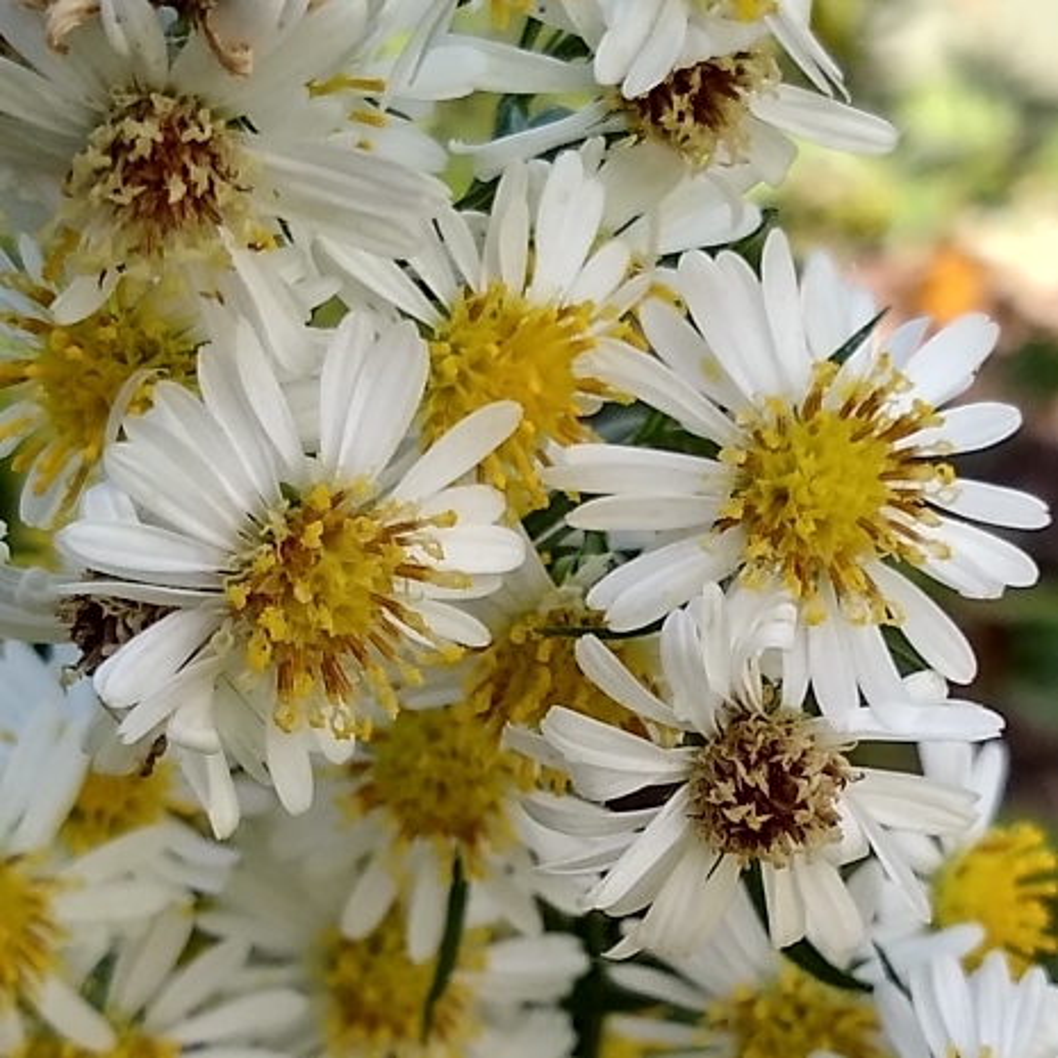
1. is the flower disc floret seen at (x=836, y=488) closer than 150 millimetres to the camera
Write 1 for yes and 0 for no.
1
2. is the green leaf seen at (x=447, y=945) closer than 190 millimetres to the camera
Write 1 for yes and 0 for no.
1
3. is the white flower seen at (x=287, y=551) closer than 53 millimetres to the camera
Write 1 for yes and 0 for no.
0
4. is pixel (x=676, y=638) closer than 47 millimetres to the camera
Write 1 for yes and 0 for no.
0
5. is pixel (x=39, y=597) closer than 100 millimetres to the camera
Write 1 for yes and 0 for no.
1
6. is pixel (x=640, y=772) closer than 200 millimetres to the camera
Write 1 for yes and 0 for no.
1
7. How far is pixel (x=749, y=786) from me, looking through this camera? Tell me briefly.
Somewhere near 77 millimetres.
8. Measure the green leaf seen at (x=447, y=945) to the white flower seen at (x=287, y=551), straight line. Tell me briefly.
About 19 millimetres, straight-line.
